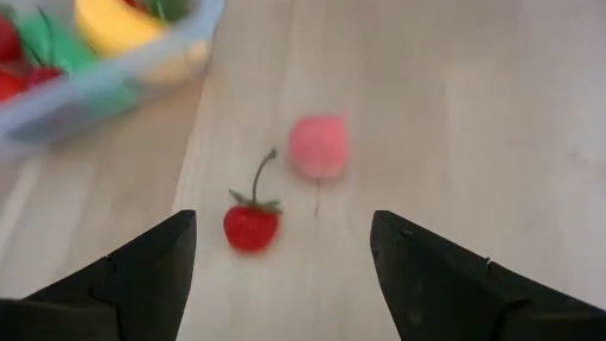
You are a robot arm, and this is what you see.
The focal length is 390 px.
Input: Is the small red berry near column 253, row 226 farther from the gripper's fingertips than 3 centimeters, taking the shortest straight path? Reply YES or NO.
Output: YES
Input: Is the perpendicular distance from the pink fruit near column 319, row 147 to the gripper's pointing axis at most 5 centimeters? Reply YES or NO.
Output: YES
